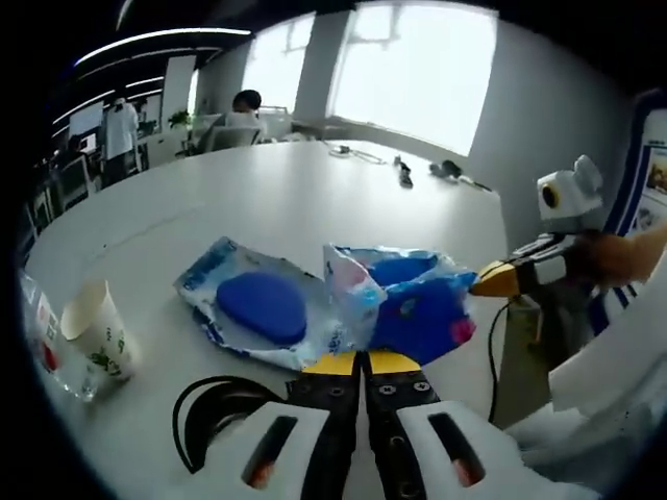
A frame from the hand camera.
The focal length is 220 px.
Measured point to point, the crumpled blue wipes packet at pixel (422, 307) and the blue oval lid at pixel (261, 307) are 16.1 centimeters apart.
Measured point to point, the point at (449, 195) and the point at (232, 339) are 82.6 centimeters apart.
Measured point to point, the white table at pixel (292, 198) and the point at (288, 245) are 18.5 centimeters apart.
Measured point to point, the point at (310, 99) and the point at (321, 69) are 45.4 centimeters apart.
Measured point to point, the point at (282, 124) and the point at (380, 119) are 106.0 centimeters apart.
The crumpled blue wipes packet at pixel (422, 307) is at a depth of 14.1 centimeters.
